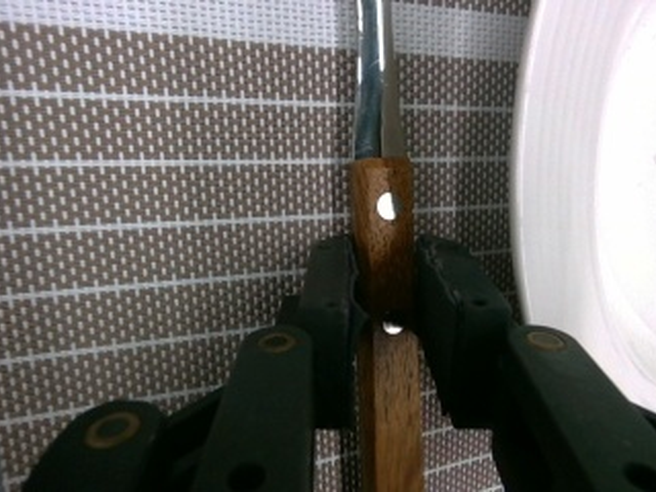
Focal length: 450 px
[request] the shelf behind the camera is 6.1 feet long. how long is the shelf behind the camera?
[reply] 6.1 feet
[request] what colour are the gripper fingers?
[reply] black
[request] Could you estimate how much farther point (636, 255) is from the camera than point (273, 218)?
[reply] 3.1 cm
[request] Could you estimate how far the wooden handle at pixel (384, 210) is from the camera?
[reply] 8.1 cm
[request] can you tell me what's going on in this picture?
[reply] a black gripper is around the wooden handle of a metal utensil on a brown and white woven placemat, with part of a white dish on the right.
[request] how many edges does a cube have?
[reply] 12 edges
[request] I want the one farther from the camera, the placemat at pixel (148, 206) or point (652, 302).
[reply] Point (652, 302)
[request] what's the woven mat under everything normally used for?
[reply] protecting the table during meals
